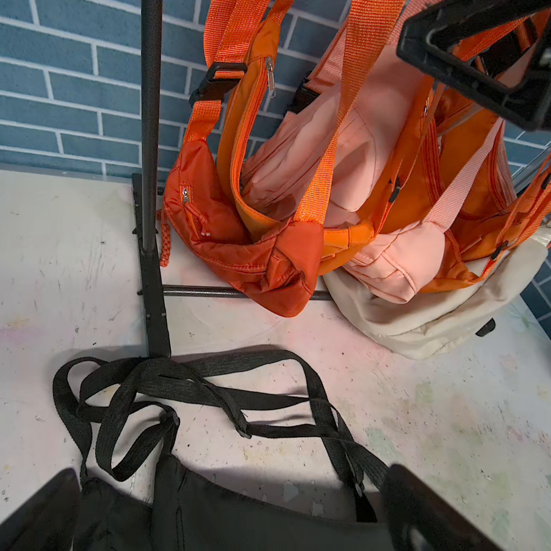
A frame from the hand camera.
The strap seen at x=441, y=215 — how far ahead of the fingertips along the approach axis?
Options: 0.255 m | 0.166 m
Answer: 0.255 m
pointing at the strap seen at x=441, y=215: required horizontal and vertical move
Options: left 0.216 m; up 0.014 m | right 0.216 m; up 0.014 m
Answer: right 0.216 m; up 0.014 m
